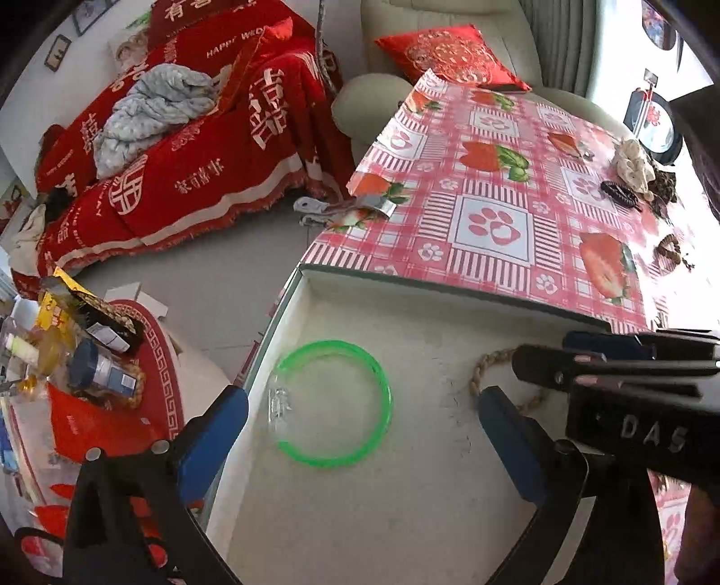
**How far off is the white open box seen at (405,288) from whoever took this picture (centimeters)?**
16.2

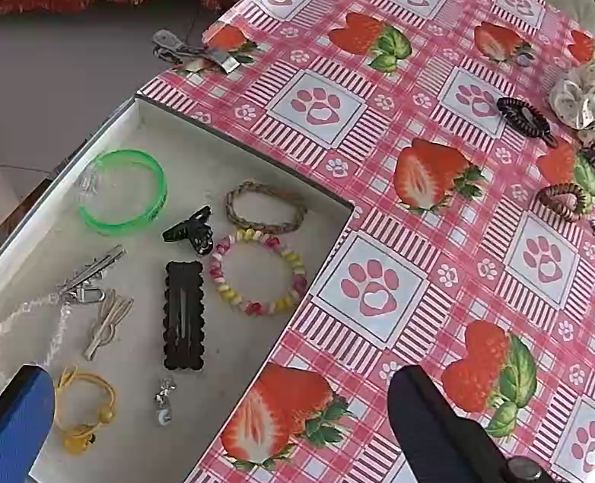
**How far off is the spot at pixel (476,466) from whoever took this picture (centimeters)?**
7.4

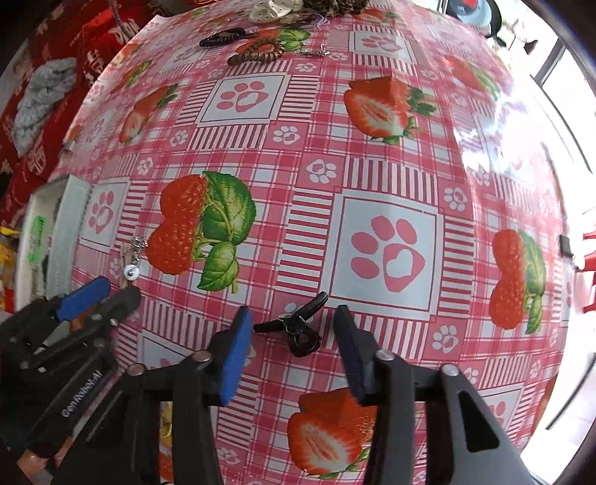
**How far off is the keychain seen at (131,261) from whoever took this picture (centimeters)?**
15.2

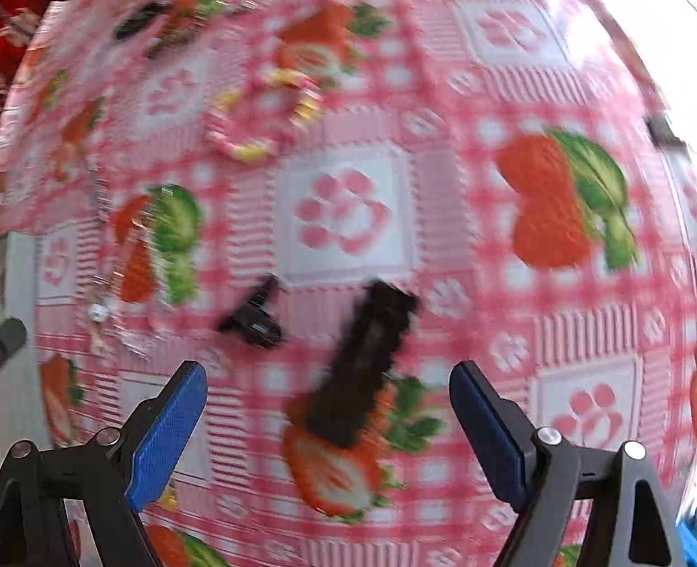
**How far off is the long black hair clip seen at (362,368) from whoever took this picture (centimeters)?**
15.7

